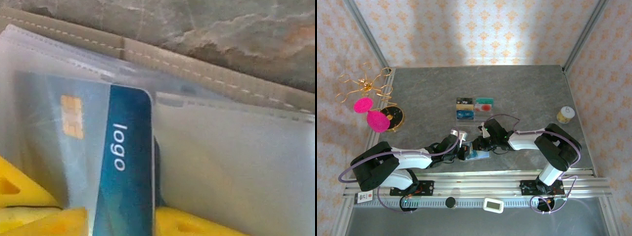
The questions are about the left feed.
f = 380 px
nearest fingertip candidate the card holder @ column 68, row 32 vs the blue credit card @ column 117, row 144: the blue credit card
